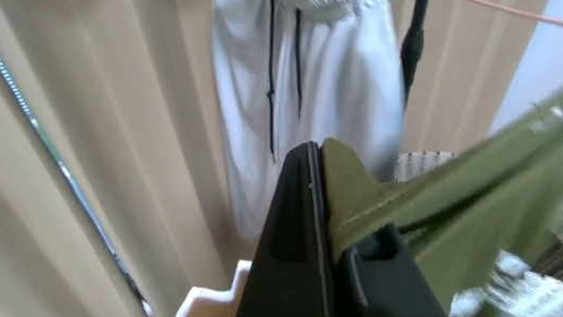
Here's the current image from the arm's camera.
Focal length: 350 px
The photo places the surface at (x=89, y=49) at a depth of 54 centimetres.
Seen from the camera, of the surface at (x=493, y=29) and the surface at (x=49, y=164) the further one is the surface at (x=493, y=29).
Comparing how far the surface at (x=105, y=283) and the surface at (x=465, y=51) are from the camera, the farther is the surface at (x=465, y=51).
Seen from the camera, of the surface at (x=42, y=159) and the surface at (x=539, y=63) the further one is the surface at (x=539, y=63).
